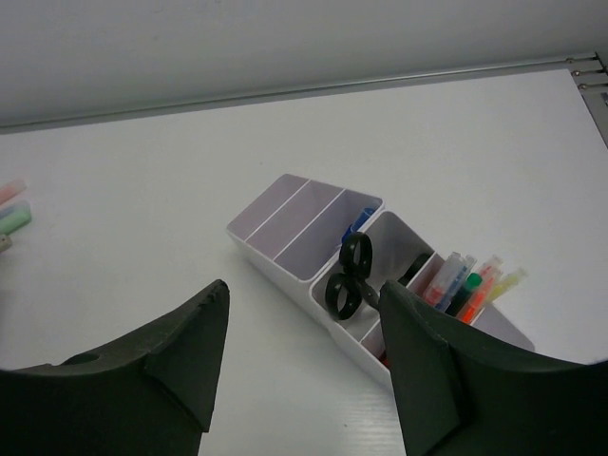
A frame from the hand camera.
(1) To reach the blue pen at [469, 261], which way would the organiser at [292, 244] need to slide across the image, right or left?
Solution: right
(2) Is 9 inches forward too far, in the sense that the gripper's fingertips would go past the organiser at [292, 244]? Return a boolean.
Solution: true
